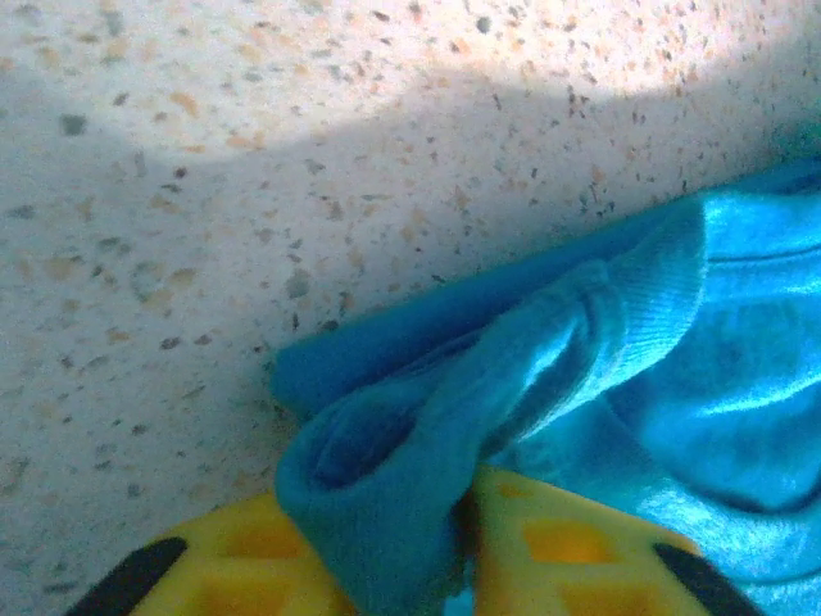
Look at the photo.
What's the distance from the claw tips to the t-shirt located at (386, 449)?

2.0 centimeters

